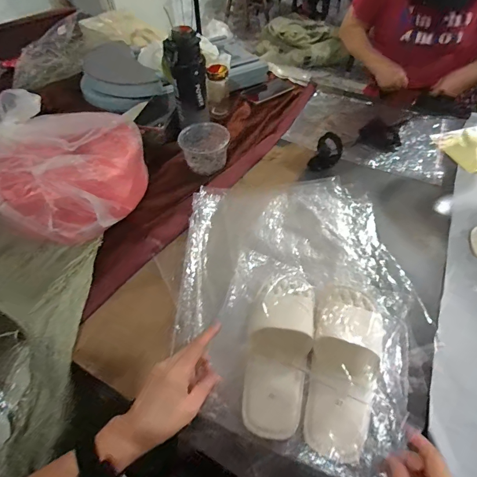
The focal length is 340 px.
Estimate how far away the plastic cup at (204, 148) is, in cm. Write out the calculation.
Edge pixels: (204, 122), (204, 175)
True size ≈ 12.4 cm
Size in the image = 175 - 122 = 53 px
Depth = focal length · true size / size in the image = 340 · 12.4 / 53 = 79.5 cm
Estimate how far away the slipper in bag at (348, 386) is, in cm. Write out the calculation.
Edge pixels: (354, 290), (335, 460)
True size ≈ 24.3 cm
Size in the image = √((354 - 335)² + (460 - 290)²) = 171 px
Depth = focal length · true size / size in the image = 340 · 24.3 / 171 = 48.3 cm
